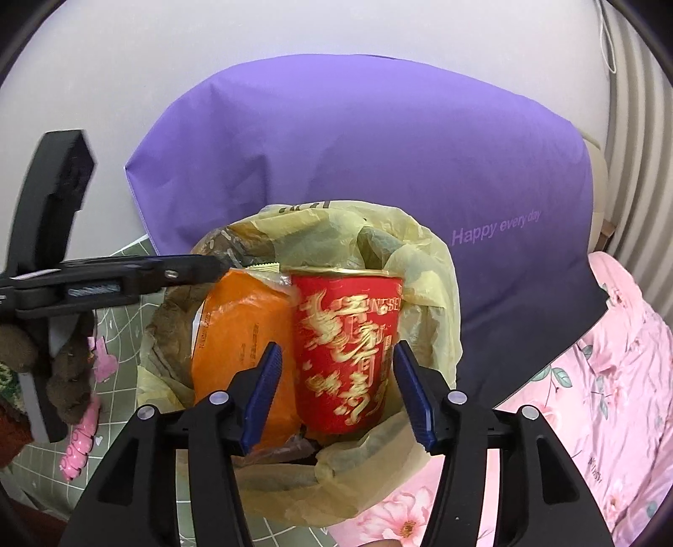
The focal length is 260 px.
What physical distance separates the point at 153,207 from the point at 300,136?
0.661 feet

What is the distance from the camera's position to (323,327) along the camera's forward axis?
0.386ft

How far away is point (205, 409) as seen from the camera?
6.8cm

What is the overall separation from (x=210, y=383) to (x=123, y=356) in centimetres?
24.2

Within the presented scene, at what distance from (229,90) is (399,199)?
23.7 cm

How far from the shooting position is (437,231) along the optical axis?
32.7cm

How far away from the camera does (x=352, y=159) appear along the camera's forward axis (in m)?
0.248

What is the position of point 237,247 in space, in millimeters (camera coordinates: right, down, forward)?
(-85, -31, 210)

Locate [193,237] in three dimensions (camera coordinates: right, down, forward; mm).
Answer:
(-175, -56, 282)

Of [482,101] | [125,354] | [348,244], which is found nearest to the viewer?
[348,244]

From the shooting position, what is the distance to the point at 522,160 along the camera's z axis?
1.078 ft

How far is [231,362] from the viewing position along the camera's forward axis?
143 millimetres

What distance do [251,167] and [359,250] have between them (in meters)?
0.146

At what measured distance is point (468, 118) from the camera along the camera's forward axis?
0.909 ft

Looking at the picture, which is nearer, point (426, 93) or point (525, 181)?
point (426, 93)

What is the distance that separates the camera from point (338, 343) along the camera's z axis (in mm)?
116

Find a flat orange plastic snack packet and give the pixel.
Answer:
[240, 337]

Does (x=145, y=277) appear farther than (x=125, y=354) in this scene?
No
